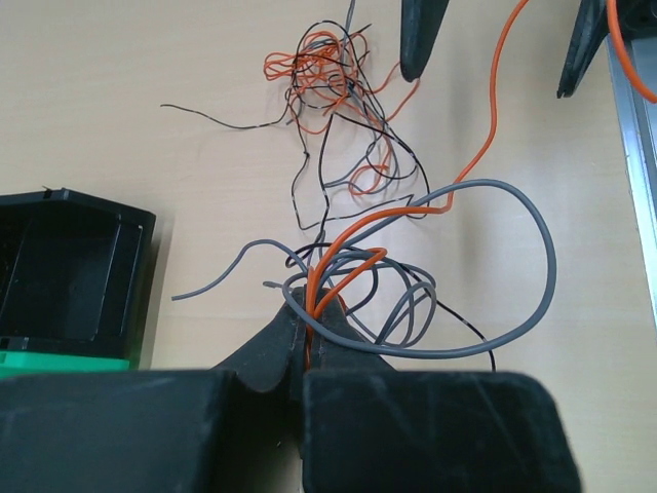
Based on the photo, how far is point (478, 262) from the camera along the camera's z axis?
0.29 m

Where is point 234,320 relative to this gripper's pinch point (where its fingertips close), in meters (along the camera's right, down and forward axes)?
(-0.072, 0.039, 0.173)

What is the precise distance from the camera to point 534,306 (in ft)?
0.90

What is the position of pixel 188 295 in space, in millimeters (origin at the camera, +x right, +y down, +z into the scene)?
(-120, 36, 338)

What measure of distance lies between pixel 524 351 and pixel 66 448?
286 millimetres

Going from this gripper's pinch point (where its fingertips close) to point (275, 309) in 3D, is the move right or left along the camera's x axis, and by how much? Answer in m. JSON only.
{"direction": "left", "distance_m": 0.038}

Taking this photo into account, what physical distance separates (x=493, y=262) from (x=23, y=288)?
0.42 metres

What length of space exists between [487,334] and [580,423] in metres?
0.07

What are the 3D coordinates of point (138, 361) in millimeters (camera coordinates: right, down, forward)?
(-160, 90, 330)

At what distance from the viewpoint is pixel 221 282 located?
33.5 centimetres

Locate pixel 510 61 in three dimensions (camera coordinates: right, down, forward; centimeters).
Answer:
(15.1, -16.1, 33.5)

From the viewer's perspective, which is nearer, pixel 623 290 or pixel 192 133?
pixel 623 290

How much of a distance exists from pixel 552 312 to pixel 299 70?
0.965ft

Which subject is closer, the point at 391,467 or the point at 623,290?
the point at 391,467

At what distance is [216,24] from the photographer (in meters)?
0.43

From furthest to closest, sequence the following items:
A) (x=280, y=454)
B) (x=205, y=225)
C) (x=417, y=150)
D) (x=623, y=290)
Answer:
(x=205, y=225), (x=417, y=150), (x=623, y=290), (x=280, y=454)

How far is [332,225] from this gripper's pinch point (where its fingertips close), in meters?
0.18

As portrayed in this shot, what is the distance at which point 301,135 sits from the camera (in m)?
0.36

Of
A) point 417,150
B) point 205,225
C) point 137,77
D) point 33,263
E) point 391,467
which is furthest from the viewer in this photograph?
point 137,77

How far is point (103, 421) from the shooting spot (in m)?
0.03

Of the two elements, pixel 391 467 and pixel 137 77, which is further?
pixel 137 77

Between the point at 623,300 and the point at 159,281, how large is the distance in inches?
13.95

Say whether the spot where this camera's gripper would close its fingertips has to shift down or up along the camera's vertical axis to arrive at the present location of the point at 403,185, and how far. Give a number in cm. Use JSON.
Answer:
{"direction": "up", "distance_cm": 7.0}

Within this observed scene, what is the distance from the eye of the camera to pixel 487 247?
295mm

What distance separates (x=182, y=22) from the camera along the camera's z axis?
17.40 inches

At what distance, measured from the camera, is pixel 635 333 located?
0.26 m

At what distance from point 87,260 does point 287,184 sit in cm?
20.1
